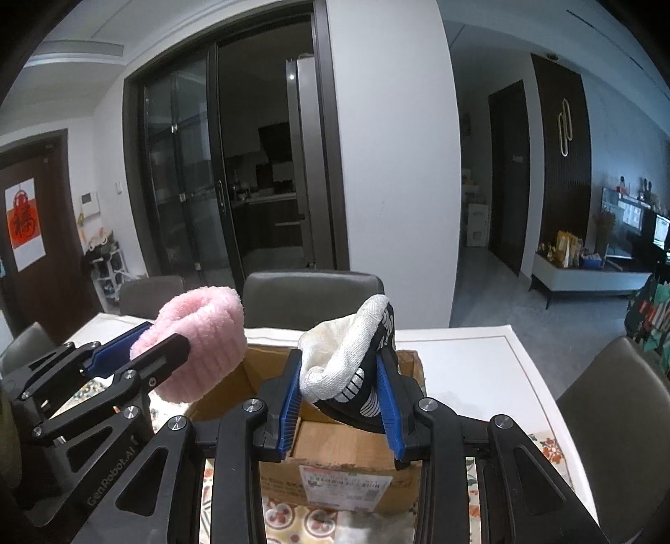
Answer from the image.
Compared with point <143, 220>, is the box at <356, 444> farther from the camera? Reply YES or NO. NO
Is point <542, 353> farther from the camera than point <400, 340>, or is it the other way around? point <542, 353>
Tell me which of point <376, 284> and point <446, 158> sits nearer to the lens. point <376, 284>
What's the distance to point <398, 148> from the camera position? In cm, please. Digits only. 106.6
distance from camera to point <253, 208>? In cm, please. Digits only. 327.4
